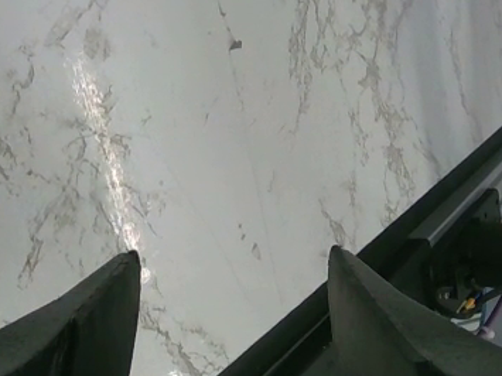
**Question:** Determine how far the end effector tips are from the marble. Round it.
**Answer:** 11cm

